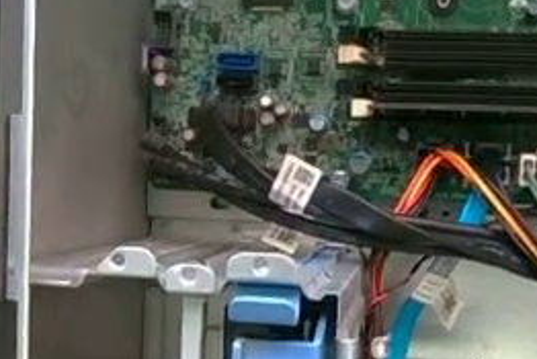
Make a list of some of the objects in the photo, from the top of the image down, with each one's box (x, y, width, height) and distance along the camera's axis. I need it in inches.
- bright blue plastic part: [215, 51, 45, 25]; 13.0 in
- bright blue plastic part: [228, 285, 73, 43]; 7.6 in

